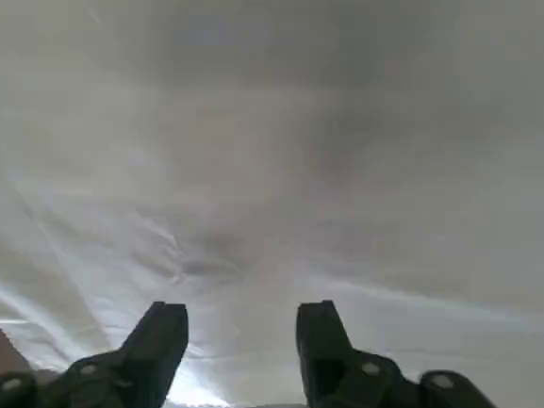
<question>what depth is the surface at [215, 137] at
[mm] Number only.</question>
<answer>162</answer>
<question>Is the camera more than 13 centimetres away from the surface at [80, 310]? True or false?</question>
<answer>true</answer>
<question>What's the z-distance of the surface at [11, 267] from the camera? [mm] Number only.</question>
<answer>237</answer>
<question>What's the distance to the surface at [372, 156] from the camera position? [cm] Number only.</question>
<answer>15.9</answer>
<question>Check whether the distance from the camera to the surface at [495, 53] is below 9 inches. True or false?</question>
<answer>true</answer>
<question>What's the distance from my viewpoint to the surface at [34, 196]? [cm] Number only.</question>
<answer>19.7</answer>
